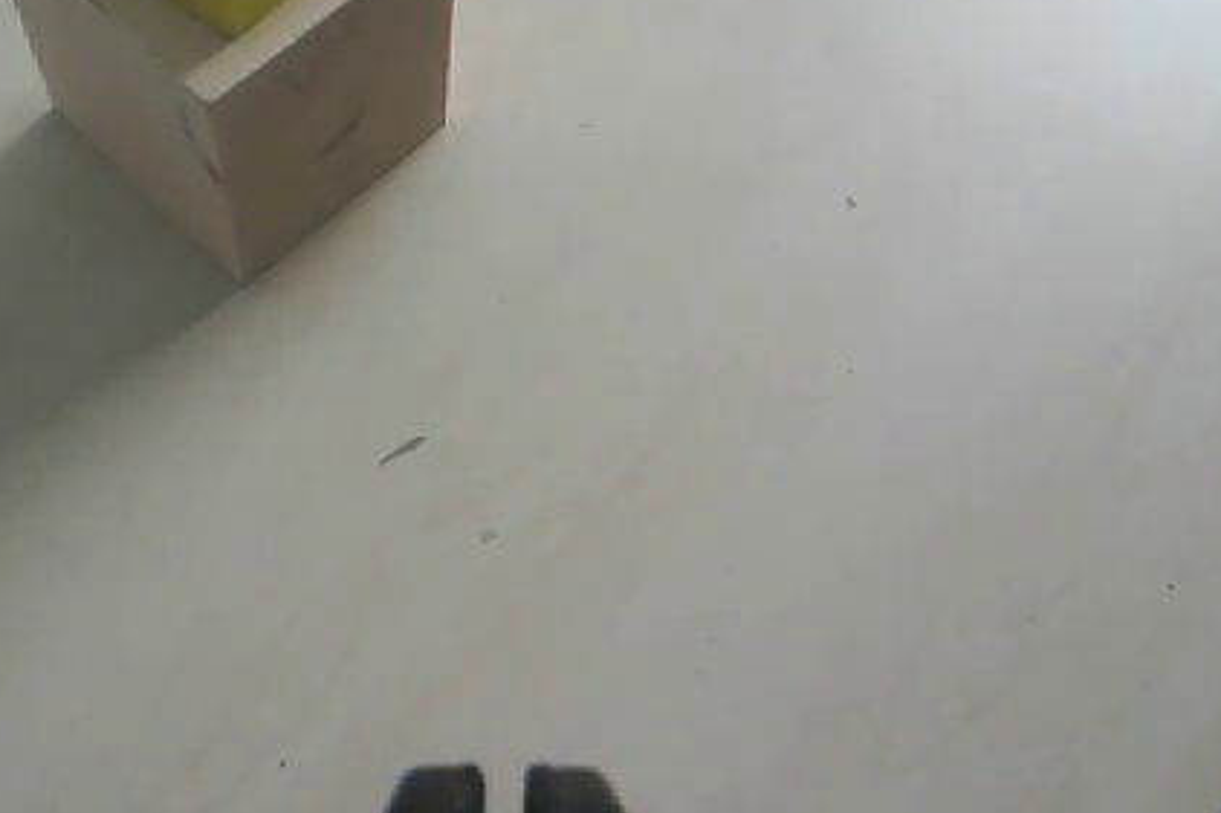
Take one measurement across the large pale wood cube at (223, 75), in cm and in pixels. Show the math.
Real size ≈ 10.8 cm
Edges: (37, 65), (448, 89)
Apparent size = √((448 − 37)² + (89 − 65)²) = 412 px
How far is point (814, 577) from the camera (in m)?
0.37
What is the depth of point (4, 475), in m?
0.36
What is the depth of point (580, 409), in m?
0.38
